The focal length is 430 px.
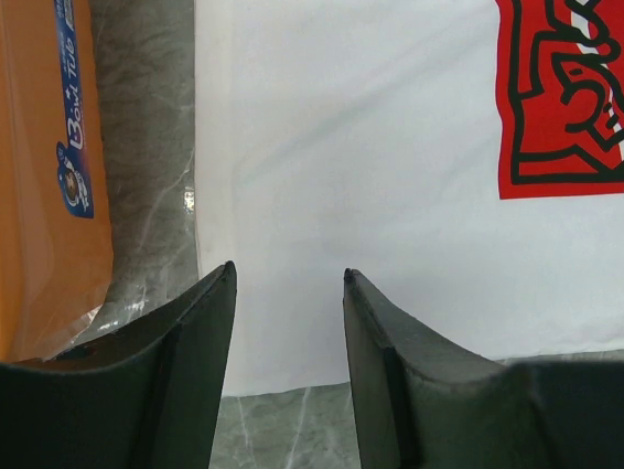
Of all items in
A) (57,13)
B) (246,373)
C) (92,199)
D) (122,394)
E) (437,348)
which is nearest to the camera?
(122,394)

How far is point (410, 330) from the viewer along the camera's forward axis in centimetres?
9.2

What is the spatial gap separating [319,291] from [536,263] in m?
0.163

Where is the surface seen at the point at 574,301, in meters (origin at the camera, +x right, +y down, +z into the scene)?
(0.197, 0.050, 0.324)

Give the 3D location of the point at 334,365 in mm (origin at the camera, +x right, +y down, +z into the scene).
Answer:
(16, 91, 303)

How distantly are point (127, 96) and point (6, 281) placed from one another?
0.590 feet

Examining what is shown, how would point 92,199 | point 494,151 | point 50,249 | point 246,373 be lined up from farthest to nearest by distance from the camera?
point 494,151 > point 246,373 > point 92,199 > point 50,249

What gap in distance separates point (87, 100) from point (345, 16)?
0.600 ft

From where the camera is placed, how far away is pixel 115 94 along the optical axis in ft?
0.940

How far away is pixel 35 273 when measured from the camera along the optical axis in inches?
6.68

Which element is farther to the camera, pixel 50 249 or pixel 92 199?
pixel 92 199

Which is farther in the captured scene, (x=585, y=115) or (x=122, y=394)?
(x=585, y=115)

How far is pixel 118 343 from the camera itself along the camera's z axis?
0.266 feet

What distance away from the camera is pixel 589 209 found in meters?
0.325

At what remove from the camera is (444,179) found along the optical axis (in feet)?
1.024

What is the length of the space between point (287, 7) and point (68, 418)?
1.009 ft

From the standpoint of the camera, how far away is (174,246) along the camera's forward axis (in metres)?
0.291

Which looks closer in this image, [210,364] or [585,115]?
[210,364]

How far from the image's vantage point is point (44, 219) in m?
0.179

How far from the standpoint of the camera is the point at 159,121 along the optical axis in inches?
11.41

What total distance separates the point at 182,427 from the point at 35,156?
0.457ft

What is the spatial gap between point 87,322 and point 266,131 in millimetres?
164

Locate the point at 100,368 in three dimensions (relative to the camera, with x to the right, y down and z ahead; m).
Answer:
(-0.030, 0.019, 0.061)
